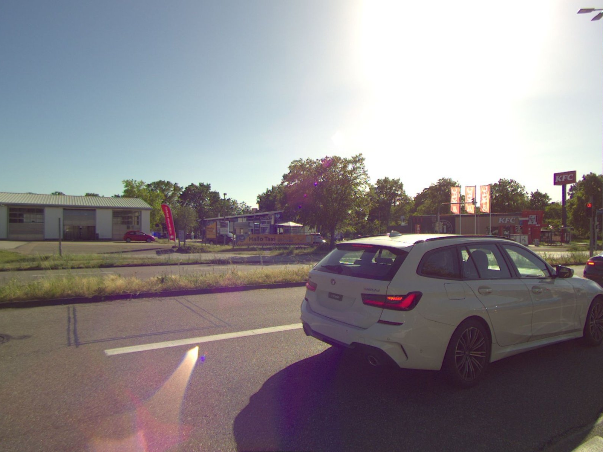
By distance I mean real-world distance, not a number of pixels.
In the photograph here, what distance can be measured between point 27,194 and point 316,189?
44216 mm

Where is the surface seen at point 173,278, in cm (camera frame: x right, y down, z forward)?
(-308, 121, 875)

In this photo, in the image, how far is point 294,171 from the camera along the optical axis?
104 feet

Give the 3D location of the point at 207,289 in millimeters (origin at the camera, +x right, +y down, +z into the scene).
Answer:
(-2218, 1451, 8658)

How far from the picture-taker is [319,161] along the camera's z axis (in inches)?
1383

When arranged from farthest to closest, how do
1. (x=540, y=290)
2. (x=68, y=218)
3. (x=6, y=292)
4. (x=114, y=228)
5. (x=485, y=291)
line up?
(x=114, y=228) → (x=68, y=218) → (x=6, y=292) → (x=540, y=290) → (x=485, y=291)

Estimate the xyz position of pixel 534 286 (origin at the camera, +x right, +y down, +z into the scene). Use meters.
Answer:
(2.65, 0.67, 4.38)

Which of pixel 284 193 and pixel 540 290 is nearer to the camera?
pixel 540 290

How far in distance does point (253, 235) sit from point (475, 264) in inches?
1230

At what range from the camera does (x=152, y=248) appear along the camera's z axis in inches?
1151

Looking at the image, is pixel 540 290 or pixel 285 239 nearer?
pixel 540 290

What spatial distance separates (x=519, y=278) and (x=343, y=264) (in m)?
2.14

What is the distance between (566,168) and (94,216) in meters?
91.1

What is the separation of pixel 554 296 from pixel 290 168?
2995 centimetres

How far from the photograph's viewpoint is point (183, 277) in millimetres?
9019

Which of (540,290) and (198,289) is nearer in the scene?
(540,290)

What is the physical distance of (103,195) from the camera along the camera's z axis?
5842 cm

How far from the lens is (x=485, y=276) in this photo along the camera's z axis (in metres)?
3.99

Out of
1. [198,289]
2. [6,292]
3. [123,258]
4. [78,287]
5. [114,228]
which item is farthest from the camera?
[114,228]

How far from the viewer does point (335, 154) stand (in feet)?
107

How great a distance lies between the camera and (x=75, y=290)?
739 cm

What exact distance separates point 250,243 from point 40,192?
1572 inches

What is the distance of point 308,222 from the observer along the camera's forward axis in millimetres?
31770
